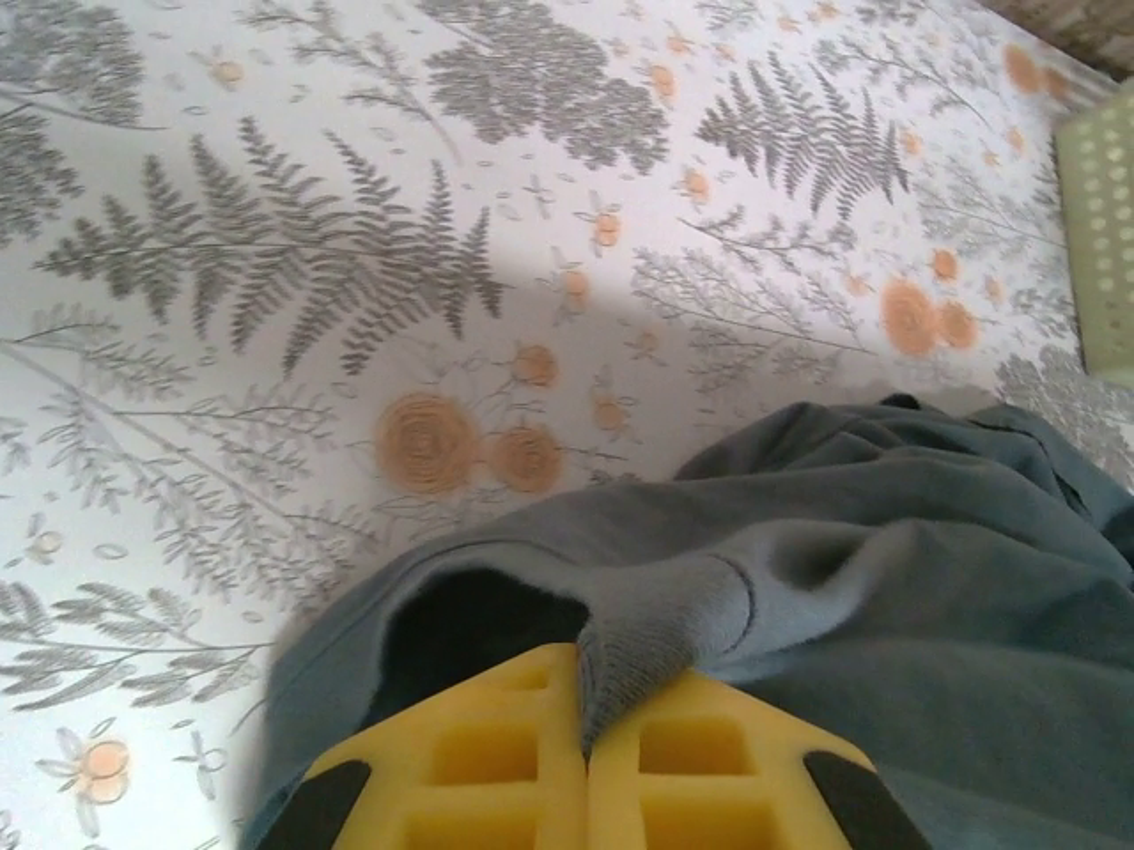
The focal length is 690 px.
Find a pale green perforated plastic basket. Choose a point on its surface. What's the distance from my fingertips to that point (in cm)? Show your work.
Where the fingertips would meet: pixel (586, 678), depth ≈ 9.4 cm
Pale green perforated plastic basket: pixel (1095, 140), depth ≈ 47.1 cm
Ahead = object depth - fingertip depth = 47.1 - 9.4 = 37.7 cm
Right of the fingertips ≈ 35.9 cm
Down from the fingertips ≈ -23.1 cm
Straight-line distance = √(ahead² + right² + down²) = √(37.7² + 35.9² + (-23.1)²) = 57.0 cm
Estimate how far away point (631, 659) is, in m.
0.081
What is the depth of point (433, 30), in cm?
30.0
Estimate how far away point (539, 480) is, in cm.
28.1
